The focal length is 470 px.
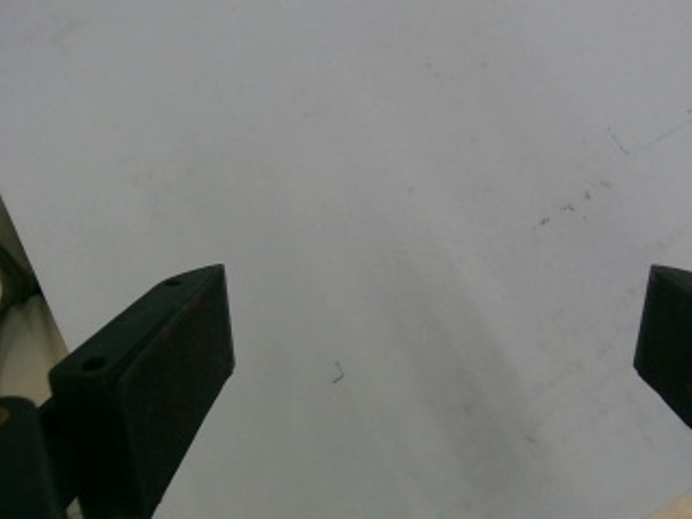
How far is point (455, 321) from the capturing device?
197mm

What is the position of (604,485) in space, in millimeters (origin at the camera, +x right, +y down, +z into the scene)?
(102, 90, 177)

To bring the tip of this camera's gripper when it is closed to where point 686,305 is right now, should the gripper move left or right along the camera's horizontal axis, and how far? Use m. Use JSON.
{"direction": "right", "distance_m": 0.042}

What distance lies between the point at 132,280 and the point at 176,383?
0.544 feet

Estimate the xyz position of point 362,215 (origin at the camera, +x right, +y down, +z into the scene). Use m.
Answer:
(0.008, -0.020, 0.211)

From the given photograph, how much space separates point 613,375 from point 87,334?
23.0 cm

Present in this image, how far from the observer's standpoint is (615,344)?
7.28 inches

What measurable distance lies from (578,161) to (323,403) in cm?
15.3

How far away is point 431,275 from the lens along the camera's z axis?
20.2cm

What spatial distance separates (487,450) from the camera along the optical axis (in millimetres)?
187

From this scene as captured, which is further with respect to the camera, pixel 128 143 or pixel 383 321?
pixel 128 143

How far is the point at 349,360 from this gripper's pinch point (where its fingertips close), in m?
0.100

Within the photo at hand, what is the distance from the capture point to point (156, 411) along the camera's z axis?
0.231 ft

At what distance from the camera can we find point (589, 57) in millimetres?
205

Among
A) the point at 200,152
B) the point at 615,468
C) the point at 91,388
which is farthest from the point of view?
the point at 200,152

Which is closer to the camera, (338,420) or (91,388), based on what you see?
(91,388)

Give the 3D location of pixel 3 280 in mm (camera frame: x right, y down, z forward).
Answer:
(-283, 17, 416)

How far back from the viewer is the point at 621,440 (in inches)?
7.04

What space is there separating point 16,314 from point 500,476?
37.8 cm

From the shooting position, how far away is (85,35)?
0.248 m

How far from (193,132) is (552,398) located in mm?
201

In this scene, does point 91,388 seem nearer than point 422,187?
Yes

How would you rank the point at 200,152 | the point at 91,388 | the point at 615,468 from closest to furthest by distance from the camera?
the point at 91,388 → the point at 615,468 → the point at 200,152

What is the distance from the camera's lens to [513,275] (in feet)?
0.643

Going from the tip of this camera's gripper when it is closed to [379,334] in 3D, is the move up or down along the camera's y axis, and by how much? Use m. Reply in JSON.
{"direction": "down", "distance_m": 0.026}

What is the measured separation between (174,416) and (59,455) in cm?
1.5

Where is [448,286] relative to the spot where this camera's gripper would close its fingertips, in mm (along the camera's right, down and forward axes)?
(25, 5, 89)
